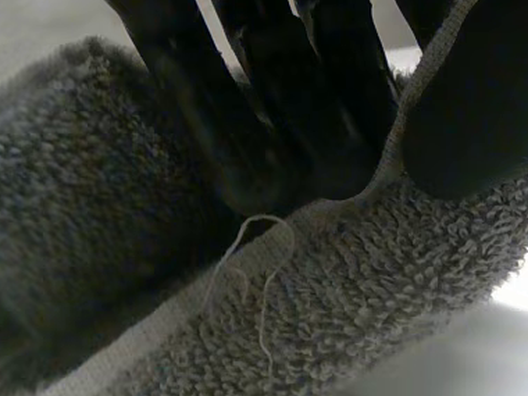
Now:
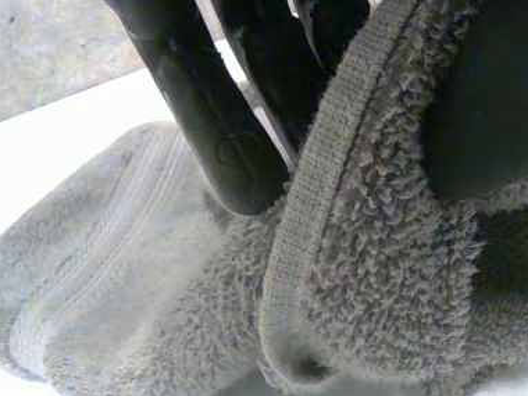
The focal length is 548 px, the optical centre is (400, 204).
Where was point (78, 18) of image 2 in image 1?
out of view
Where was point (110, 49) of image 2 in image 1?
out of view
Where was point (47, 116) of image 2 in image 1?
out of view
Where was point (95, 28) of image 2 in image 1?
out of view
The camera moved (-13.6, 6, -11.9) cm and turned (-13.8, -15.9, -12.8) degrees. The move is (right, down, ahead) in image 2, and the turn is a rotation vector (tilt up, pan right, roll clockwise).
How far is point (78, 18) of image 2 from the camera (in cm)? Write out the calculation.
Match in image 1: out of view, so can't triangulate
Depth ≈ 64.3 cm
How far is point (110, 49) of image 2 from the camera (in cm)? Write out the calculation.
Match in image 1: out of view, so can't triangulate
Depth ≈ 67.3 cm
